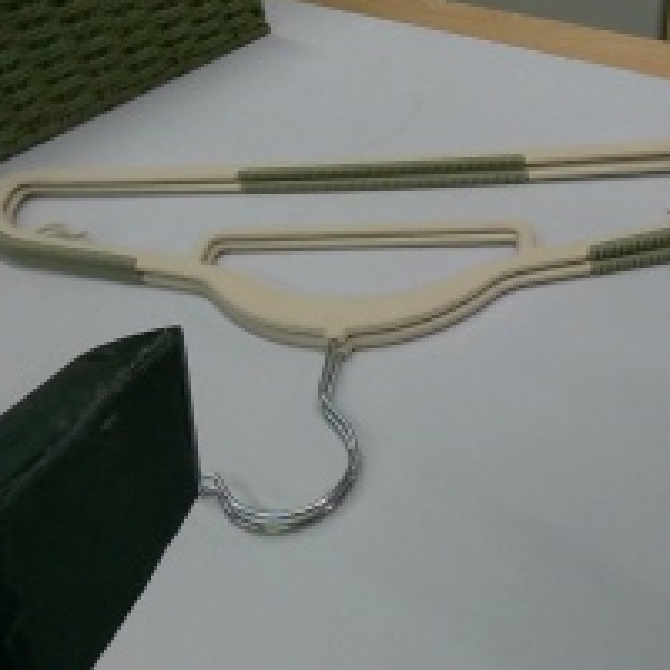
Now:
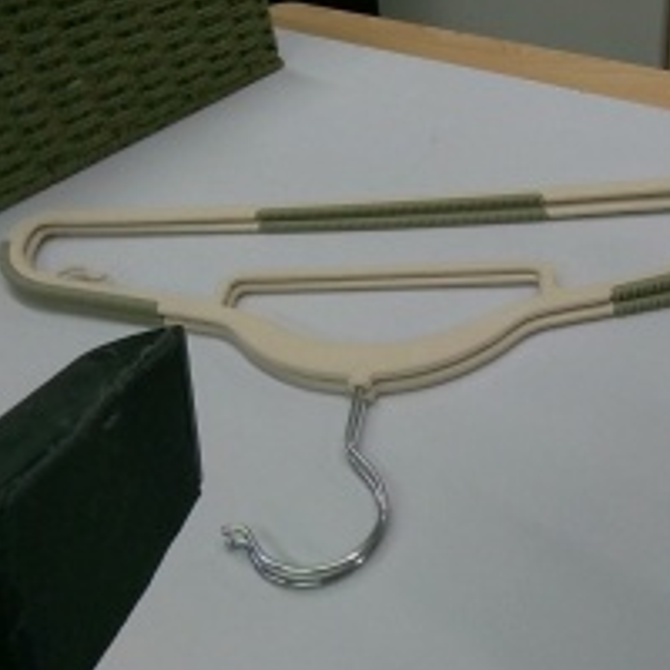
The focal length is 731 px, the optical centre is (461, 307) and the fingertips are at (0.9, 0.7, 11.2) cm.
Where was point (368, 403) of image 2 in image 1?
[343, 357]
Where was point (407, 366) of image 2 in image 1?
[381, 322]
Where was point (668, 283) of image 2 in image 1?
[644, 242]
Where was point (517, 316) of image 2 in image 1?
[494, 274]
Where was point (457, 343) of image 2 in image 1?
[433, 299]
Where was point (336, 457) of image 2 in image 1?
[309, 407]
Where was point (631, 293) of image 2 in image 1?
[607, 252]
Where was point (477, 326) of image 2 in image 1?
[453, 283]
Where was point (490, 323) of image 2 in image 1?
[467, 280]
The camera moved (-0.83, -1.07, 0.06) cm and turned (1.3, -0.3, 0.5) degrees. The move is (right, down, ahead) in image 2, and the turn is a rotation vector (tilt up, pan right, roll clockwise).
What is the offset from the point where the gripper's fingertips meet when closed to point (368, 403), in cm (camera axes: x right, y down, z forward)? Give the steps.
In image 1: (343, 357)
Lens distortion: small
Without the rotation = (343, 357) rotated by (-1.3, 0.3, -0.5) degrees = (347, 375)
Disparity in y = 375 - 403 = -28 px
Pixels from centre = 375 - 307 = 68 px
Depth = (focal length × move down - pixels from centre × move ahead) / disparity = (731 × (-1.07) - 68 × 0.06) / (-28) = (-782.17 - 4.08) / (-28) = -786.25 / (-28) = 28.1 cm
Right of the camera = (x - centre x) × depth / focal length = (368 - 461) × 28.1 / 731 = -3.6 cm
Down from the camera = (y - centre y) × depth / focal length = (403 - 307) × 28.1 / 731 = 3.7 cm
Offset = (right, down, depth) - fingertips = (-3.6, 3.7, 28.1) - (0.9, 0.7, 11.2) = (-4.5, 3.0, 16.9) cm
Would closing now pinch that exact spot? no
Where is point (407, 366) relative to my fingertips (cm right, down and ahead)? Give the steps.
In image 1: (381, 322)
Lens distortion: small
Without the rotation = (381, 322) rotated by (-1.3, 0.3, -0.5) degrees = (385, 339)
Disparity in y = 339 - 366 = -27 px
Pixels from centre = 339 - 307 = 32 px
Depth = (focal length × move down - pixels from centre × move ahead) / disparity = (731 × (-1.07) - 32 × 0.06) / (-27) = (-782.17 - 1.92) / (-27) = -784.09 / (-27) = 29.0 cm
Right of the camera = (x - centre x) × depth / focal length = (407 - 461) × 29.0 / 731 = -2.1 cm
Down from the camera = (y - centre y) × depth / focal length = (366 - 307) × 29.0 / 731 = 2.3 cm
Offset = (right, down, depth) - fingertips = (-2.1, 2.3, 29.0) - (0.9, 0.7, 11.2) = (-3.0, 1.6, 17.8) cm
Would closing now pinch that exact spot? no
